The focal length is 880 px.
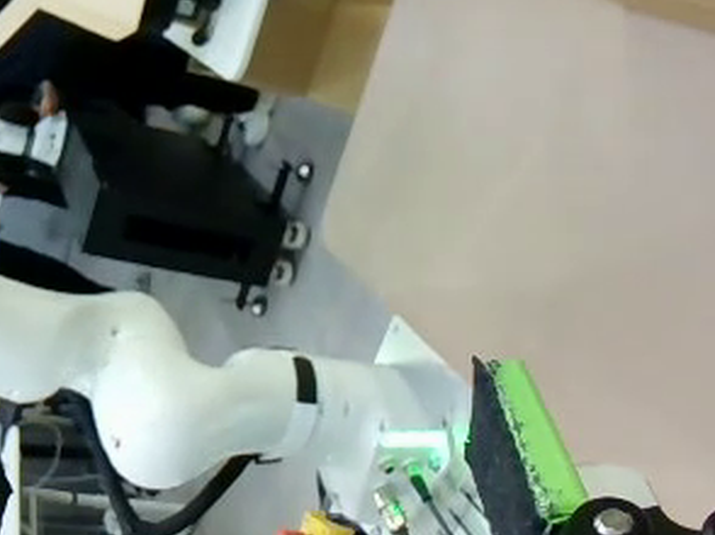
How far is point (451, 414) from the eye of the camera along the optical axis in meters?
0.951

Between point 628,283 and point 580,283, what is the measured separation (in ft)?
0.160

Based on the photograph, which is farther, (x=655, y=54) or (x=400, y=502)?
(x=400, y=502)

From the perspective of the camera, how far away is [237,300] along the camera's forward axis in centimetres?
320.9

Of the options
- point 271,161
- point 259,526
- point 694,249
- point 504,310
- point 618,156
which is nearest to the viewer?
point 694,249

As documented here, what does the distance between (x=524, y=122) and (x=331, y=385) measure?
1.103 feet

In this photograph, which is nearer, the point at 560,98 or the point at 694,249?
the point at 694,249

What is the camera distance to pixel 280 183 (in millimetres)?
3038

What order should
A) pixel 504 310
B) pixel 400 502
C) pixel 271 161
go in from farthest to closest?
pixel 271 161 > pixel 400 502 > pixel 504 310

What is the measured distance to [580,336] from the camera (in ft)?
2.129

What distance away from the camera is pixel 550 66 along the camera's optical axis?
0.720m

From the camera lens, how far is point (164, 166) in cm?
293.5

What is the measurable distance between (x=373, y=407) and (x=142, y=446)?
260 millimetres

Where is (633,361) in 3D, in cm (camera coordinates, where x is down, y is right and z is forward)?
(6.6, 19.4, 59.8)

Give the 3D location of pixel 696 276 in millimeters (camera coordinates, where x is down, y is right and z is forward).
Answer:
(9, 227, 563)

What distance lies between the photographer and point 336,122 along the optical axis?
9.256ft

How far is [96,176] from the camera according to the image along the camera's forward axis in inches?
102.71

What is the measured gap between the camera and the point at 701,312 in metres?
0.553

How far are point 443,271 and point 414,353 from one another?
0.228 meters

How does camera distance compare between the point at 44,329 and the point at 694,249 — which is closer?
the point at 694,249

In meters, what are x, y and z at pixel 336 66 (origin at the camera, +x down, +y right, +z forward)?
(-0.506, -0.046, 2.202)

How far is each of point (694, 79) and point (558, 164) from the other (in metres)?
0.146

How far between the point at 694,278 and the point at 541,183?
7.19 inches
